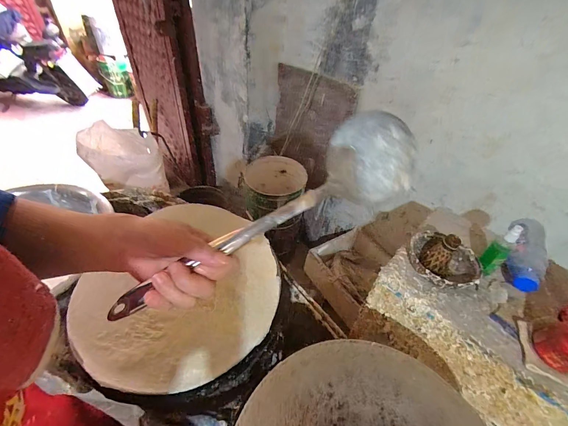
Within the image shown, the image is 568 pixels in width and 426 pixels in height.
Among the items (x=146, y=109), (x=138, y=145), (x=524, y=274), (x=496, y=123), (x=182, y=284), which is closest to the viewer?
(x=182, y=284)

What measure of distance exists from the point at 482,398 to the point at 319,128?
3.782ft

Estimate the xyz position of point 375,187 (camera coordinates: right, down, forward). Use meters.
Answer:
(0.100, -0.028, 0.313)

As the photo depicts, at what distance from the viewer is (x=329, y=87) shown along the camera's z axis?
4.256 feet

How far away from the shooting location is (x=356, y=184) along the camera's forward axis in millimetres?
322

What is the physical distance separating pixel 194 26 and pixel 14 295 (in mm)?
1612

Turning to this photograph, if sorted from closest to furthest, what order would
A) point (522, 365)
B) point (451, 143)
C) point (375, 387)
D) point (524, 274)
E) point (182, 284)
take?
1. point (182, 284)
2. point (375, 387)
3. point (522, 365)
4. point (524, 274)
5. point (451, 143)

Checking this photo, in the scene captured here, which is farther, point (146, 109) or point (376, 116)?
point (146, 109)

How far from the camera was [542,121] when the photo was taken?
2.722 ft

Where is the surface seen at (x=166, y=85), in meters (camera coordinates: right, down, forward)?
(-0.691, -0.750, 1.670)

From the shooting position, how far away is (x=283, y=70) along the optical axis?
136.8 cm

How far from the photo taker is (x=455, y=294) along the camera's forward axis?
599mm

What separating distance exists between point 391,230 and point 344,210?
286mm

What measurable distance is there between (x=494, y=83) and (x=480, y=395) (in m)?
0.871

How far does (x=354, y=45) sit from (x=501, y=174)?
0.692 metres

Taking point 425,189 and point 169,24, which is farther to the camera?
point 169,24

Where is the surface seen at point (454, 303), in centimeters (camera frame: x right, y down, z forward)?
(34.8, 18.5, 58.2)

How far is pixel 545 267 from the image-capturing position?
0.624 metres

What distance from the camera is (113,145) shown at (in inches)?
53.75

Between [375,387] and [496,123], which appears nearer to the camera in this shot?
[375,387]

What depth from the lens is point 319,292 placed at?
1.403m

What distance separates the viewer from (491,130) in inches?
36.95

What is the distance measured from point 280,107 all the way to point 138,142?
28.93 inches
